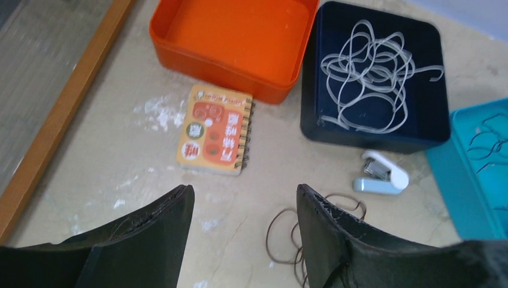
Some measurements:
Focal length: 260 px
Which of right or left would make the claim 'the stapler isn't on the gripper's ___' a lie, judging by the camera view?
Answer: Right.
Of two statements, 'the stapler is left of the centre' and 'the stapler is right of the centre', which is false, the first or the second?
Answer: The first.
